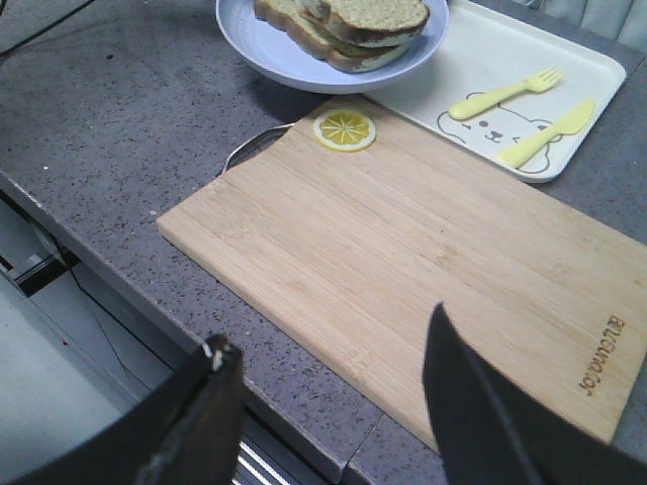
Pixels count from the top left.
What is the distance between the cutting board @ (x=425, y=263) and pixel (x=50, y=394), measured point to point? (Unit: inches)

My estimate is 43.7 inches.

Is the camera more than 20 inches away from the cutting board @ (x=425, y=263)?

no

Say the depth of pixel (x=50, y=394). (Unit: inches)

It's roughly 45.5 inches from the lens.

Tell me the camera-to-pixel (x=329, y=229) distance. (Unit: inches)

I'd estimate 15.1 inches.

